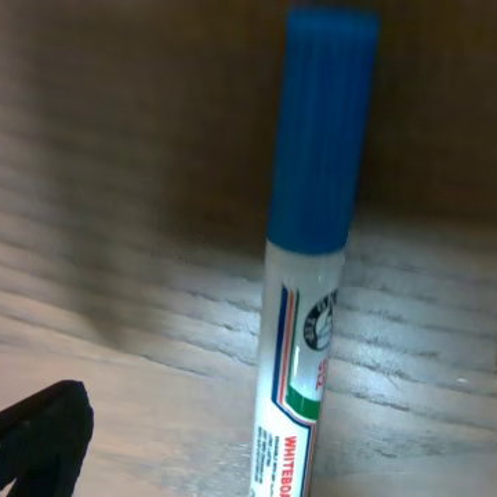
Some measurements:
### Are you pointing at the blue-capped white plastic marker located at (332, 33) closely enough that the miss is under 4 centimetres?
nope

